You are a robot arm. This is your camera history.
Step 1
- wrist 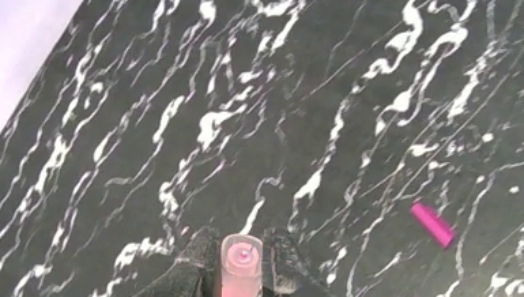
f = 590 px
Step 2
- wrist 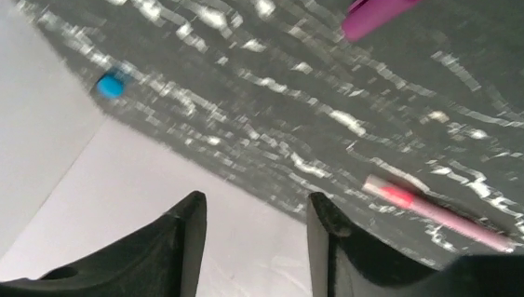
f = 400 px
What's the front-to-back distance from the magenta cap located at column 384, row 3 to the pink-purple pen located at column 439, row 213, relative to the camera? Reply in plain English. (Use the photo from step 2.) Roughly 0.15 metres.
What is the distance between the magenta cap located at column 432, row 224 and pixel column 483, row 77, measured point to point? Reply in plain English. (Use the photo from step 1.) Somewhere around 0.14 metres.
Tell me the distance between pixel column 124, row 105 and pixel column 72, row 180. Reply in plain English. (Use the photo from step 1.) Looks like 0.10 metres.
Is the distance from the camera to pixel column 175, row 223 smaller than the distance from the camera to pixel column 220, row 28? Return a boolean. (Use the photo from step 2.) True
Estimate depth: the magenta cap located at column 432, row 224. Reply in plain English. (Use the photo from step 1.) Estimated at 0.47 metres.
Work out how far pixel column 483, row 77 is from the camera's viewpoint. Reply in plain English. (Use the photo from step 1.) Approximately 0.50 metres.
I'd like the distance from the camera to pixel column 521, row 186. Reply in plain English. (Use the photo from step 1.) It's 0.46 metres away.
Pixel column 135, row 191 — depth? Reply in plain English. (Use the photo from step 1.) The depth is 0.60 metres.
